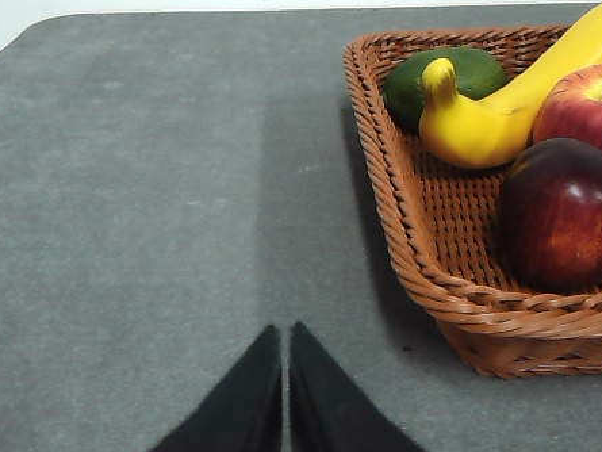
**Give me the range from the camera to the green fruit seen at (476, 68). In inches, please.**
It's about 15.6 in away.

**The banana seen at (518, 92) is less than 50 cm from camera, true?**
Yes.

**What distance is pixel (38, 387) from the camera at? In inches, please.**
Roughly 10.3 in from the viewpoint.

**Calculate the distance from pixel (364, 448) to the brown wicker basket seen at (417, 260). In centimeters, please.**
Roughly 15.5 cm.

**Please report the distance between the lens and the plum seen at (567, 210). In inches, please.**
About 10.3 in from the camera.

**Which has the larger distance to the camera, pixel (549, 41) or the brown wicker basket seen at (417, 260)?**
Pixel (549, 41) is deeper.

